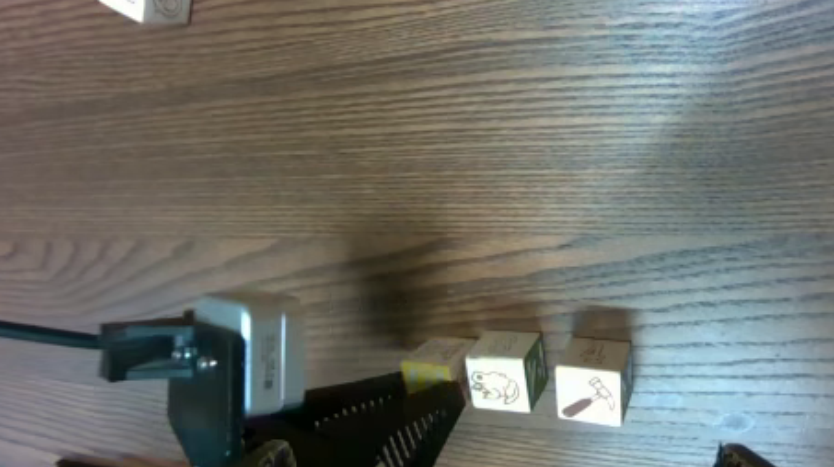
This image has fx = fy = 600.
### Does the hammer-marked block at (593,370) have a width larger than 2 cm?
Yep

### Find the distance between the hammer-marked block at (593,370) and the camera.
Approx. 26.7 cm

